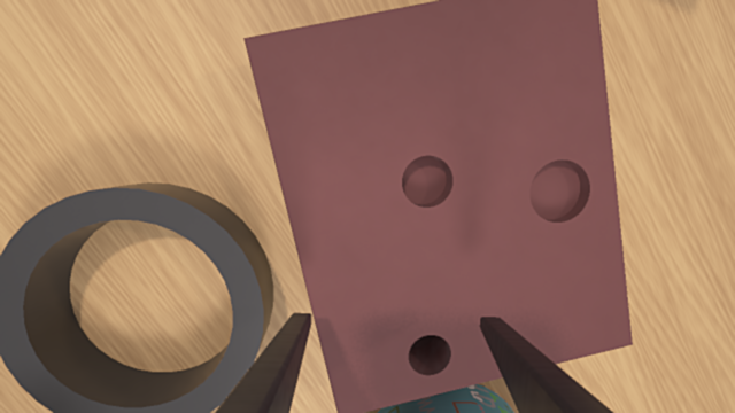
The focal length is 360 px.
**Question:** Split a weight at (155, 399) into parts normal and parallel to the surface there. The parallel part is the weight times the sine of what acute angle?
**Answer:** Around 89 degrees.

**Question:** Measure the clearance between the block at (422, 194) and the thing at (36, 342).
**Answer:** Around 18 mm.

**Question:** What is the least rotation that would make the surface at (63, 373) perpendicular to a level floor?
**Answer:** Around 0 degrees.

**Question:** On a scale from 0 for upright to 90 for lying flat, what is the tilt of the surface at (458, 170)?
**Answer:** Around 89 degrees.

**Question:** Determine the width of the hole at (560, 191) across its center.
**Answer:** Around 24 mm.

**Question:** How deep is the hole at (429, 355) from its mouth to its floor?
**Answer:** Around 21 mm.

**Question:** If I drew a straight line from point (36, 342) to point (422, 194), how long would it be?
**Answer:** Around 160 mm.

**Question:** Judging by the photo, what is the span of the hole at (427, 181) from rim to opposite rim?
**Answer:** Around 19 mm.

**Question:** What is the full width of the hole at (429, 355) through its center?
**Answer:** Around 17 mm.

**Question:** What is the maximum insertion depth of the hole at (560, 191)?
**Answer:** Around 6 mm.

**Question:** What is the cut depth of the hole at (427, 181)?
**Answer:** Around 9 mm.

